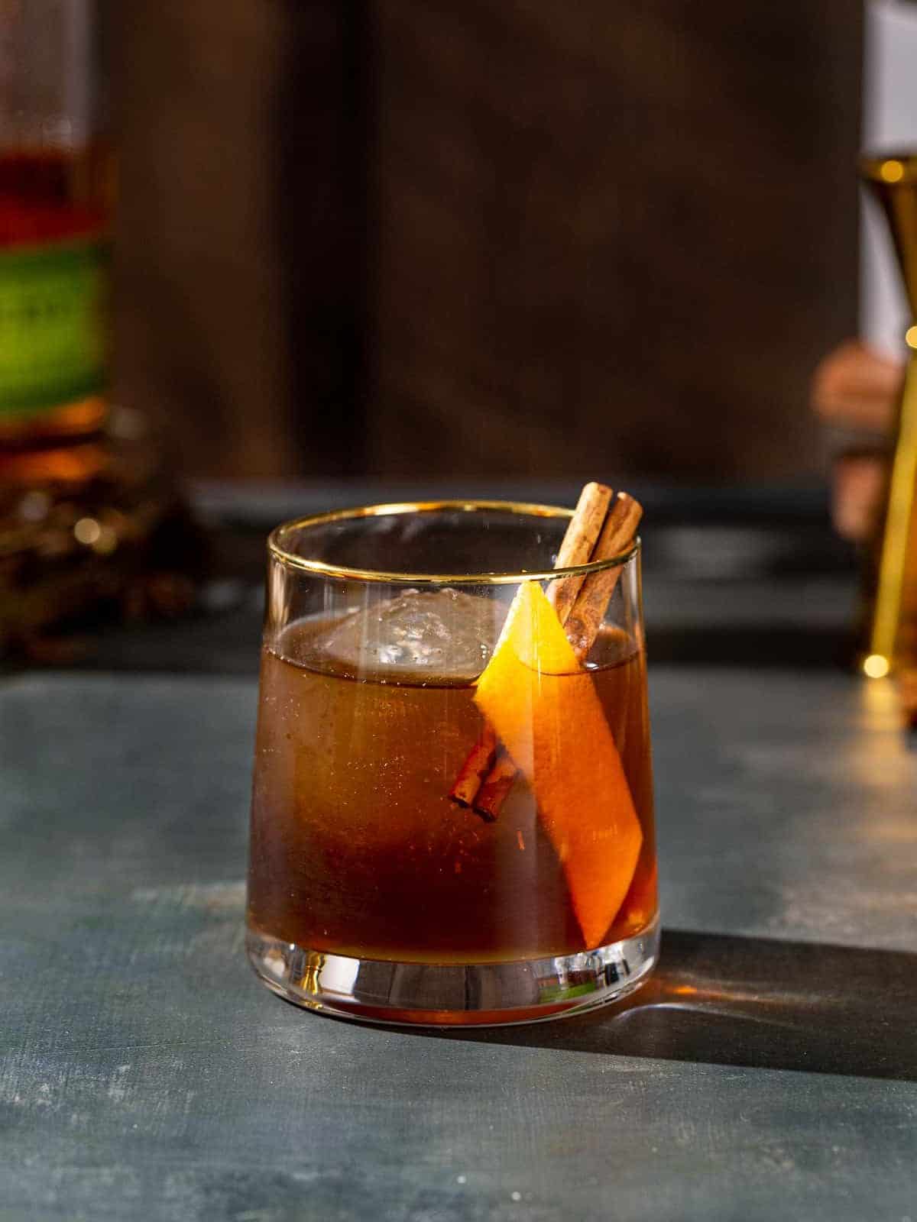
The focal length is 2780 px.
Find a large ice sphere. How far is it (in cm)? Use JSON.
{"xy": [417, 635], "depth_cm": 57.9}
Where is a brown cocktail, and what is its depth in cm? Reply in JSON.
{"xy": [428, 763], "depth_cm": 57.9}
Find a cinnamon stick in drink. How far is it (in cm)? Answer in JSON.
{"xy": [562, 602], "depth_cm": 58.2}
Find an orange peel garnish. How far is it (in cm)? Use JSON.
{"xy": [562, 758], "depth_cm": 58.3}
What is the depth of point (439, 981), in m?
0.591
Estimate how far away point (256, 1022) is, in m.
0.605
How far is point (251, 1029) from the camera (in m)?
0.602
